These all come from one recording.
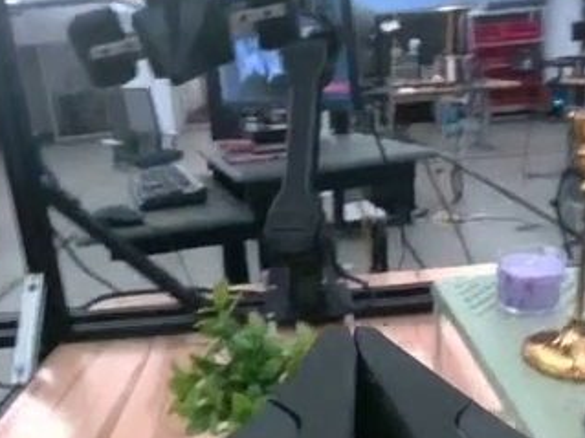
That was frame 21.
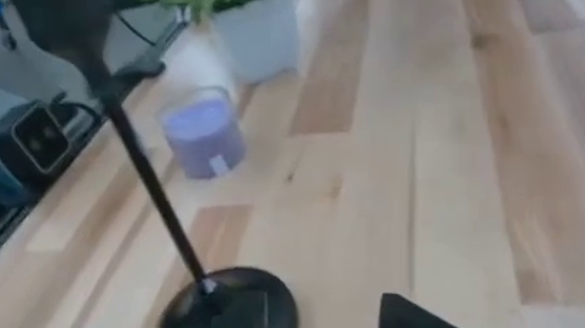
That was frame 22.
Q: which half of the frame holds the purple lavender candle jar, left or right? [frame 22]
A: left
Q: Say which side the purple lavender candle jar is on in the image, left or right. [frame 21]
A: right
